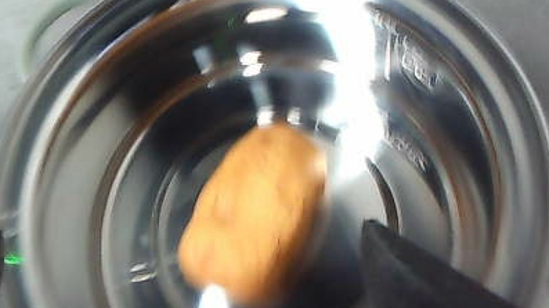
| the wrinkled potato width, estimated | 0.054 metres |
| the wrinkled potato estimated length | 0.086 metres |
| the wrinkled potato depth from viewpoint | 0.288 metres |
